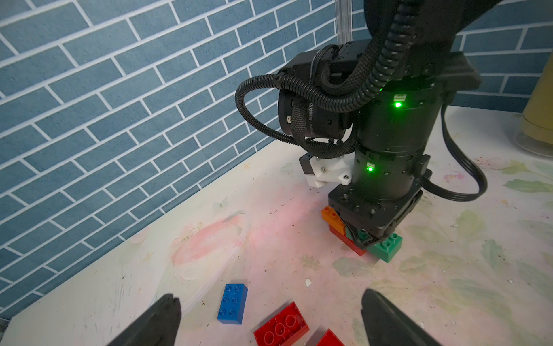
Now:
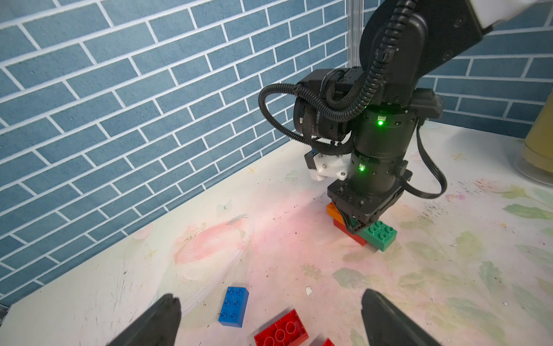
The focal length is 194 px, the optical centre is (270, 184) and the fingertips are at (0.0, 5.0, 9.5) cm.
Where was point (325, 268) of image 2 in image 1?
[324, 259]
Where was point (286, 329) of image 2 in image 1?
[286, 323]
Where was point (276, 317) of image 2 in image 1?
[276, 311]
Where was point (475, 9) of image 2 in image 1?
out of view
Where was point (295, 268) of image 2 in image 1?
[293, 261]
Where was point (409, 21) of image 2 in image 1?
out of view
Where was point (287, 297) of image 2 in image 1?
[286, 290]
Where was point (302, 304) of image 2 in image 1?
[302, 296]
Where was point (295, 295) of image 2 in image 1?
[295, 287]
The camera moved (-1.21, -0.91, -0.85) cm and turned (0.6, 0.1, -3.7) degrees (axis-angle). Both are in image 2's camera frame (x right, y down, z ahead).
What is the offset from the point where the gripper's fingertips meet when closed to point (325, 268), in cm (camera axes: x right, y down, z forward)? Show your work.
Same point in image 1: (324, 259)
Lens distortion: small
Corrected for the turn = (324, 259) rotated by (-0.6, -0.1, 3.7) degrees = (319, 265)
Disparity in x = 319 - 325 = -6 px, too small to triangulate
Estimated depth: about 31.6 cm
Right of the camera: about 9.1 cm
Down from the camera: about 12.7 cm
Offset = (right, down, depth) - fingertips = (9.1, 12.7, 31.6) - (0.0, 5.0, 9.5) = (9.1, 7.7, 22.1) cm
Is that point where the fingertips would close? no
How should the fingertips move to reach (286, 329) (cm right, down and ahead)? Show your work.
Same point in image 1: (286, 323)
Lens distortion: small, but non-square pixels can throw off triangulation
Estimated depth: about 25.2 cm
Right of the camera: about 2.1 cm
Down from the camera: about 17.5 cm
Offset = (right, down, depth) - fingertips = (2.1, 17.5, 25.2) - (0.0, 5.0, 9.5) = (2.1, 12.5, 15.7) cm
Is that point where the fingertips would close? no
